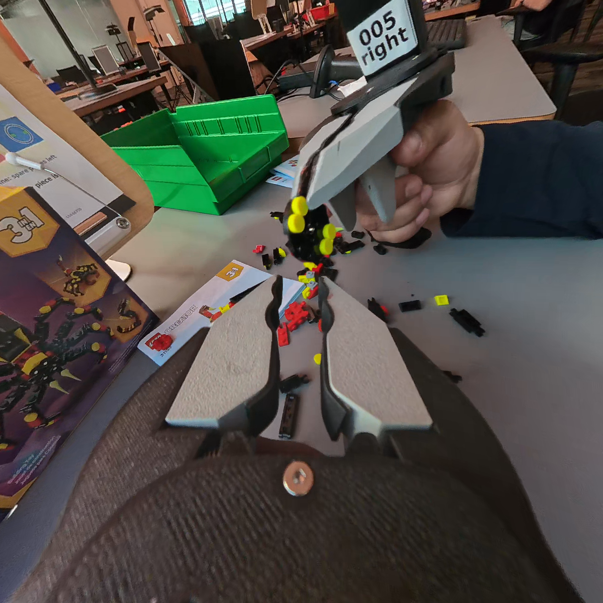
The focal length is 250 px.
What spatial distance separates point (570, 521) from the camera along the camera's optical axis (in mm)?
119

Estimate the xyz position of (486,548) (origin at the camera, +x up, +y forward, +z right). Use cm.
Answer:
(-4.0, 4.1, 3.0)

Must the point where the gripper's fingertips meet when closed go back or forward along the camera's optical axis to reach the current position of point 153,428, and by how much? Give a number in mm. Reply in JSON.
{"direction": "back", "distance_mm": 90}

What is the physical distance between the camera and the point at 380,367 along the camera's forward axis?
0.257 ft

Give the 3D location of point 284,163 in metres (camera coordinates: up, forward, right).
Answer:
(0.246, 0.452, -0.030)

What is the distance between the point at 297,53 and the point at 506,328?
449.9cm

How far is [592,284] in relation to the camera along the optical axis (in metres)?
0.197

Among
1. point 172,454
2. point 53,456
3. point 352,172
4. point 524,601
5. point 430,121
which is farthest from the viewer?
point 53,456

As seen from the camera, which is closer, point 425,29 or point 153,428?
point 153,428

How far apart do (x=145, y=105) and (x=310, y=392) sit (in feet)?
7.327

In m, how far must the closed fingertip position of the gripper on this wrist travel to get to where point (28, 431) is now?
0.208

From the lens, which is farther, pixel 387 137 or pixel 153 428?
pixel 387 137

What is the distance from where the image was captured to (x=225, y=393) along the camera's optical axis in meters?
0.070

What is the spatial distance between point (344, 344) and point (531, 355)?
0.543 ft

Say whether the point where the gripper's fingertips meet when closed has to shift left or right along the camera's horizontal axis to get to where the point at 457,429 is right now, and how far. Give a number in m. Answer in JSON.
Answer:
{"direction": "right", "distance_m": 0.039}

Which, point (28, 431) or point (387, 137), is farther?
point (28, 431)

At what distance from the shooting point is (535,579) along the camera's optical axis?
0.131 ft

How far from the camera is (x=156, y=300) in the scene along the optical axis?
0.283m

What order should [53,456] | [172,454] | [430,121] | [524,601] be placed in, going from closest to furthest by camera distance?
[524,601] < [172,454] < [430,121] < [53,456]

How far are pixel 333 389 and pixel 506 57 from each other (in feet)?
2.943

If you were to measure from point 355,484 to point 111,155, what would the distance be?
0.385 metres

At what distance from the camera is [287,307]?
0.239 metres

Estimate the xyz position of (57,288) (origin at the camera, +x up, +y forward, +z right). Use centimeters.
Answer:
(0.9, 17.4, -16.8)

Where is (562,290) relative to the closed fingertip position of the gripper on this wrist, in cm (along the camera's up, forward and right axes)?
(-0.7, 4.6, 20.5)

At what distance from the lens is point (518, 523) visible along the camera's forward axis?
1.86 inches

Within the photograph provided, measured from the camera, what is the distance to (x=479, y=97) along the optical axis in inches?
17.61

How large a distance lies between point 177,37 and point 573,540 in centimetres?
745.8
